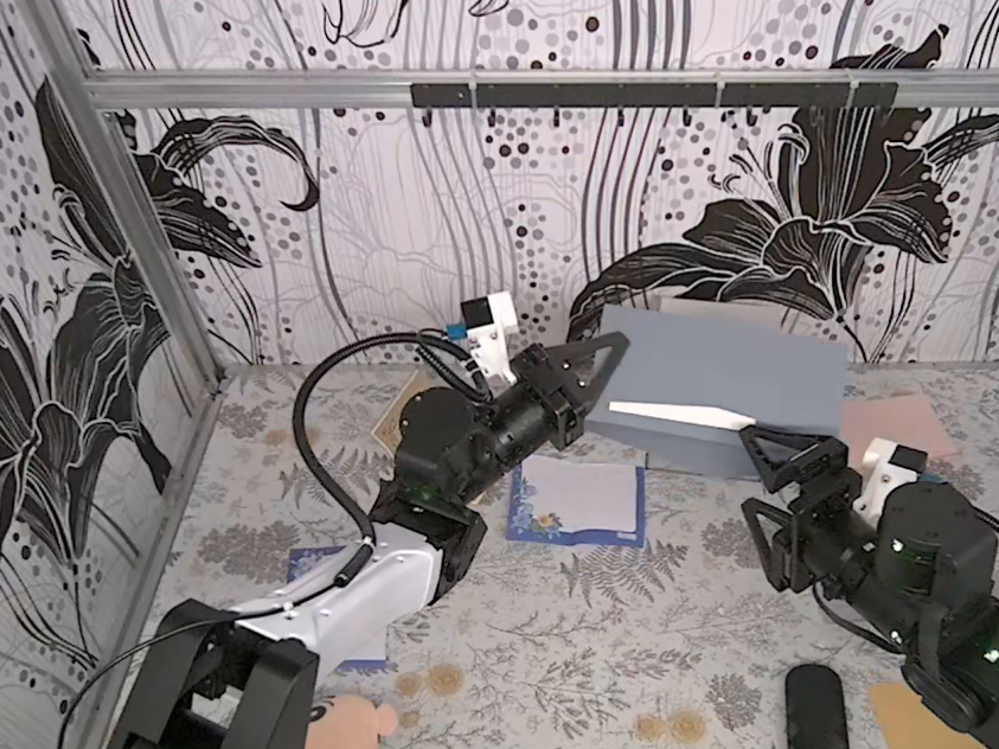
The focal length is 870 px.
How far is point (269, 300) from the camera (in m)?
1.184
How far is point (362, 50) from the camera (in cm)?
92.0
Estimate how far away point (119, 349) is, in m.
1.048
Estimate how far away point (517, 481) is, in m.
1.091
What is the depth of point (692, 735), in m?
0.898
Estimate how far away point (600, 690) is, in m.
0.930
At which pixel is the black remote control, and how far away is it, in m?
(814, 691), 0.907 m
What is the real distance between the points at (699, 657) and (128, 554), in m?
0.708
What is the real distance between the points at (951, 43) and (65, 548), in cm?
109.6
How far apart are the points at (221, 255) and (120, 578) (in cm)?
42.5
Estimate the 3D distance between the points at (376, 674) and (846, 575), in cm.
54.2
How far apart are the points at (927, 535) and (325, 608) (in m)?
0.381
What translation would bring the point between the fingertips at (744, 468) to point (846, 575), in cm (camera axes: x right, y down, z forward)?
5.2, 7.5, -11.4
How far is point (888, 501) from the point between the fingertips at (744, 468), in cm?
18.6
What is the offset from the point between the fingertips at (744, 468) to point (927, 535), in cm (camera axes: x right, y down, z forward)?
7.7, 3.7, -19.8
